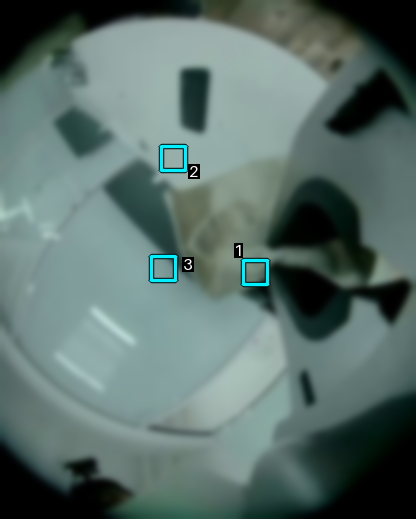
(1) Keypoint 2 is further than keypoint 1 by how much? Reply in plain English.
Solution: Relative to the camera, keypoint 2 is deeper than keypoint 1 by 27.1 centimeters.
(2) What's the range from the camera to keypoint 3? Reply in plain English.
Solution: The camera sees keypoint 3 at a depth of 56.6 centimeters.
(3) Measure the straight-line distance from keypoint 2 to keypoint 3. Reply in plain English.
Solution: Going straight from keypoint 2 to keypoint 3 covers 46.9 centimeters.
